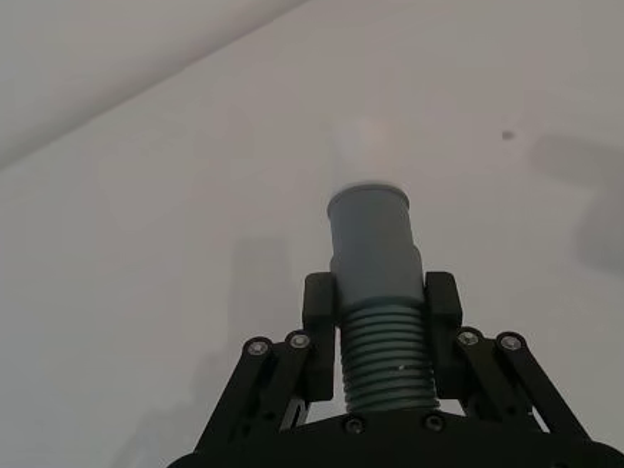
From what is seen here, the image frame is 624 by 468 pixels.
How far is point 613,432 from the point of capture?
0.204m

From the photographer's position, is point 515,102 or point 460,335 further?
point 515,102

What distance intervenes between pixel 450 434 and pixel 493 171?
8.04 inches

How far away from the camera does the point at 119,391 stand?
256 mm

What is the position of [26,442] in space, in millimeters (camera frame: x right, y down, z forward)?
(-121, 89, 250)

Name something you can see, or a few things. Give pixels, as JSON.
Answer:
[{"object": "white spigot", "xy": [357, 148]}]

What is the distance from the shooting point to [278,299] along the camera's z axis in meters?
0.272

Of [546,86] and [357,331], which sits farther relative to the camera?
[546,86]

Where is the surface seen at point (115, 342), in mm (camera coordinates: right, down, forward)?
(-90, 50, 269)

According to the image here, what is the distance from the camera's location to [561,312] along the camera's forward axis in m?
0.233

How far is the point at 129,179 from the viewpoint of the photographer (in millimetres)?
318

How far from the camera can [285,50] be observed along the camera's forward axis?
1.176 ft

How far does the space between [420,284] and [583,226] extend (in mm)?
144

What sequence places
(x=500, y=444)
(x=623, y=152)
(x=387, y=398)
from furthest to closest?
(x=623, y=152), (x=387, y=398), (x=500, y=444)

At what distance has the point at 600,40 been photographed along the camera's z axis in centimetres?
33.3

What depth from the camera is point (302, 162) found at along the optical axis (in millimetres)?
310

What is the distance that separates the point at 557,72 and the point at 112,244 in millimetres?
266

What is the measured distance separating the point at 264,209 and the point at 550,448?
218 millimetres
